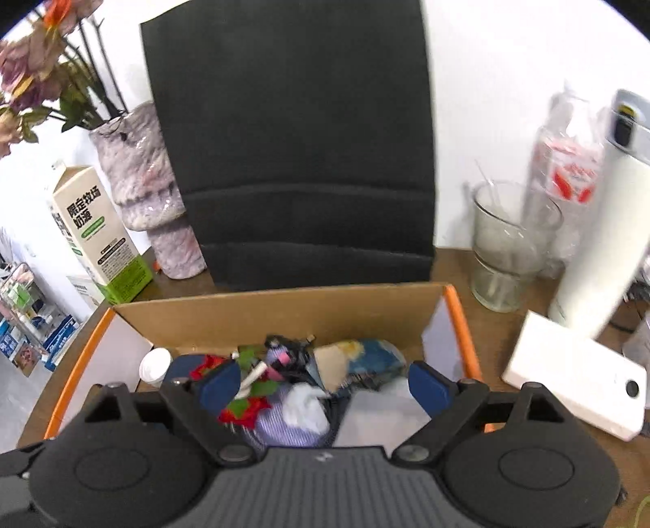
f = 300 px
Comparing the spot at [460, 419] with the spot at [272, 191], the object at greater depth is the spot at [272, 191].
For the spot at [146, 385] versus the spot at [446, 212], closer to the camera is the spot at [146, 385].
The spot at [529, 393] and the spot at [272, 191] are 0.24 m apart.
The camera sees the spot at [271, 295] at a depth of 0.23 m.
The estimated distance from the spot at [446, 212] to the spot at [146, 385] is 0.39 m.
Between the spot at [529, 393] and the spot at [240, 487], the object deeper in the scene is the spot at [529, 393].
